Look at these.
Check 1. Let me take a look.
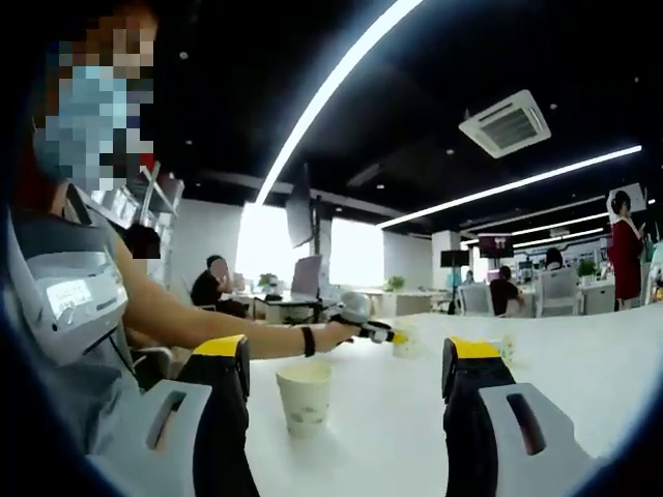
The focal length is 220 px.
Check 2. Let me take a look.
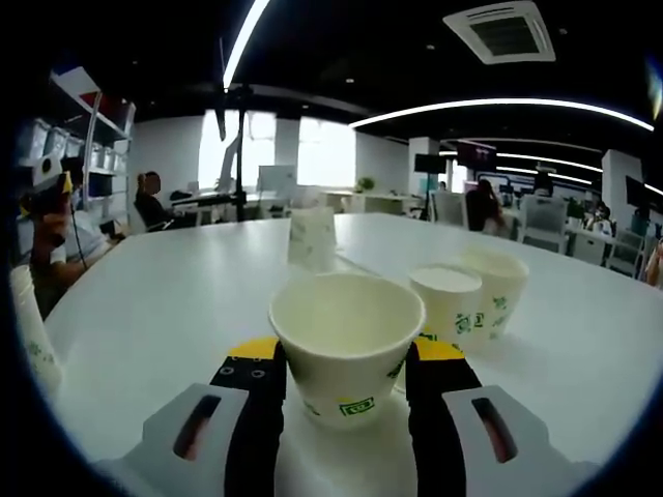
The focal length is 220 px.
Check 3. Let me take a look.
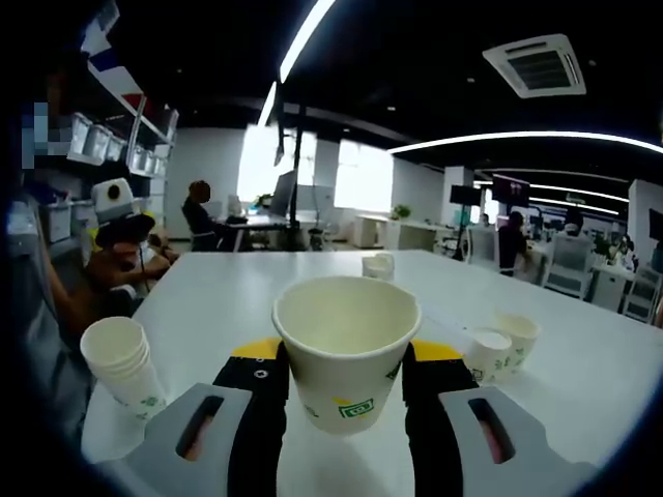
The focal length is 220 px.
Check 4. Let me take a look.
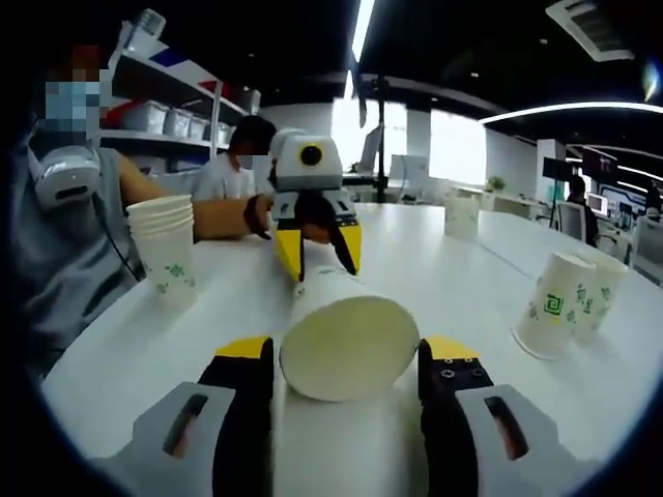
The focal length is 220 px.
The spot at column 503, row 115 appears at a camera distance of 3.22 meters.
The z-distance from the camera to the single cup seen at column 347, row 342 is 0.09 meters.
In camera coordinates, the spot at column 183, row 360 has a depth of 0.12 meters.
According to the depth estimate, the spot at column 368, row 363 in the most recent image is 0.10 meters from the camera.
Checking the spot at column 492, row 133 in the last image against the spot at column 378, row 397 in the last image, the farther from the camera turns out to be the spot at column 492, row 133 in the last image.
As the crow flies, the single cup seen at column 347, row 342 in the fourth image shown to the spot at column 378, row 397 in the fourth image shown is 0.06 meters.
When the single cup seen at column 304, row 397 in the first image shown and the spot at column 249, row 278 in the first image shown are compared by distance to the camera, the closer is the single cup seen at column 304, row 397 in the first image shown.
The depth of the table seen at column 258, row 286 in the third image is 0.50 meters.
